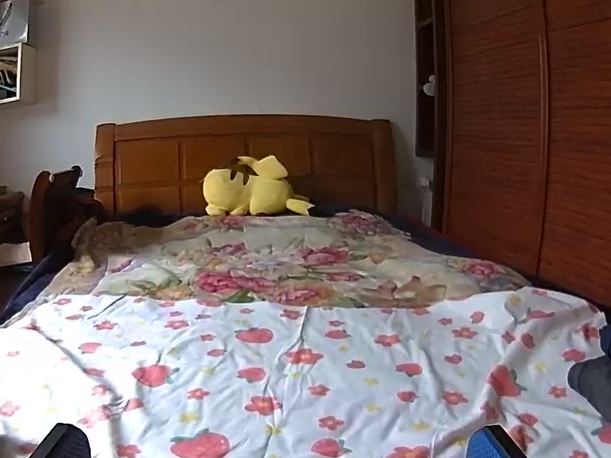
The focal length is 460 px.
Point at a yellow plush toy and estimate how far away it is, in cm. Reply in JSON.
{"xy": [255, 186], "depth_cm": 207.2}
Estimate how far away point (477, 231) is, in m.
1.598
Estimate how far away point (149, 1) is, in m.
1.972
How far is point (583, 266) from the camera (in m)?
1.050
